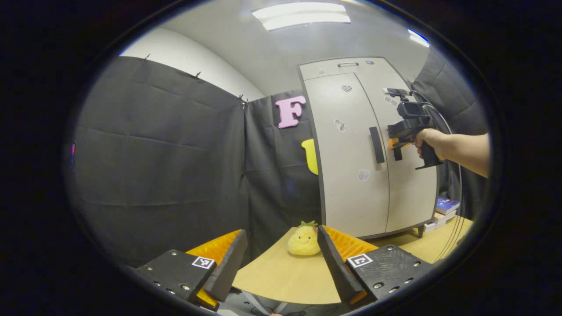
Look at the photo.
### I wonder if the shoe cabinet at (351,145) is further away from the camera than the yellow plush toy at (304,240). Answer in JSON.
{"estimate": false}

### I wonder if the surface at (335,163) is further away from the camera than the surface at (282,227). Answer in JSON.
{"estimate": false}

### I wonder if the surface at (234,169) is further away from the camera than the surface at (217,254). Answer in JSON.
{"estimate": true}

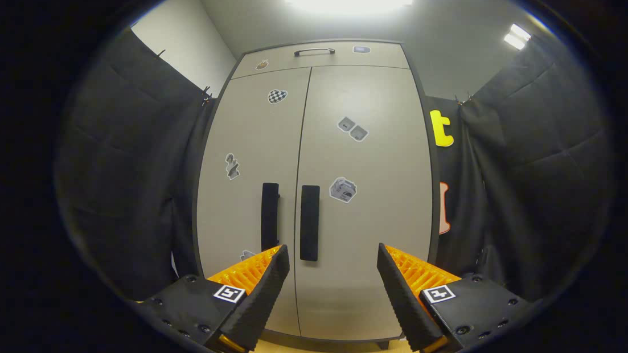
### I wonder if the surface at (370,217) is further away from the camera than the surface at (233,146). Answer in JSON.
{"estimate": false}

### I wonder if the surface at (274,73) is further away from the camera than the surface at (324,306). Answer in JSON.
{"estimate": true}

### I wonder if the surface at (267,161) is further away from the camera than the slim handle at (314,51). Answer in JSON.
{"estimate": false}

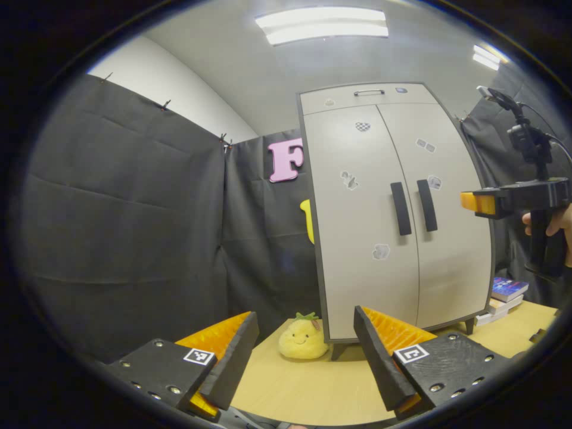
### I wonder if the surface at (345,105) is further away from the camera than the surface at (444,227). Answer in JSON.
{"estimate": true}

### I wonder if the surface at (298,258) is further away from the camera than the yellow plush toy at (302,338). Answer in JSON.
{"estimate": true}

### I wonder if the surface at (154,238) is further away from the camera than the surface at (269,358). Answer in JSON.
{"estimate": true}

